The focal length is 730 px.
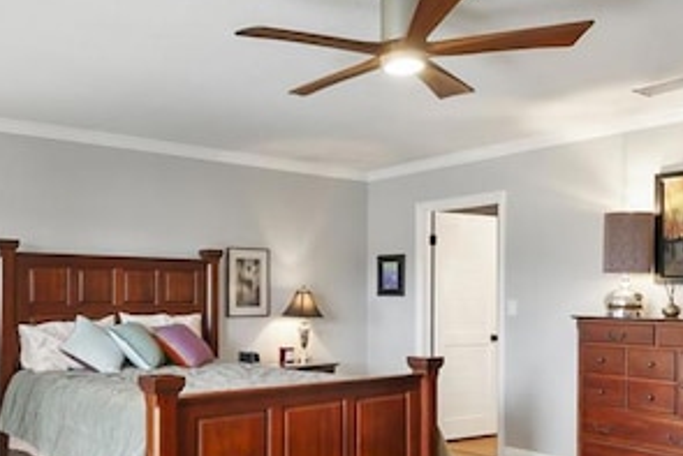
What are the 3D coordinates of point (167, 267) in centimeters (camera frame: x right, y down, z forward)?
(-131, 30, 536)

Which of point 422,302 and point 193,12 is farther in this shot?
point 422,302

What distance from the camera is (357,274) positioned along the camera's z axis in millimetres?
6825

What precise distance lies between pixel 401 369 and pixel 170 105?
3216 mm

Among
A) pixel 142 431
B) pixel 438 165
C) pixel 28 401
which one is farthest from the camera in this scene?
pixel 438 165

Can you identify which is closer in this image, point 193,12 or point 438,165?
point 193,12

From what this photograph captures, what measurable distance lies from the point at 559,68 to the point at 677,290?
176 cm

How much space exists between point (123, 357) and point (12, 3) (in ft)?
7.37

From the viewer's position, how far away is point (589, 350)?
4.66m

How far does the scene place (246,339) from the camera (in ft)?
19.4

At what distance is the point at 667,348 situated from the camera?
432 cm

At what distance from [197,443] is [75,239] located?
254cm

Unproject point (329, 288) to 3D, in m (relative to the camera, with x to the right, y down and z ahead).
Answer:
(-0.12, 0.56, 6.58)

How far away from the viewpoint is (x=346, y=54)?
3751mm

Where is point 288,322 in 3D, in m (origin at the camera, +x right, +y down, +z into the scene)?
(-0.47, 0.83, 6.24)

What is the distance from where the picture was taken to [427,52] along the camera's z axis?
9.58ft

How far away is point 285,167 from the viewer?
6335 mm

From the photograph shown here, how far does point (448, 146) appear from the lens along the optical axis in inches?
234

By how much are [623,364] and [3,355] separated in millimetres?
3849

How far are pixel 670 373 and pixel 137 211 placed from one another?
3653 mm

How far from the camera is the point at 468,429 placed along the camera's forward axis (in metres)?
6.61

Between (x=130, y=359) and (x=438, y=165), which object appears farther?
(x=438, y=165)

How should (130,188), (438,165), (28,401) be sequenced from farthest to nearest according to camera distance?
(438,165) > (130,188) > (28,401)
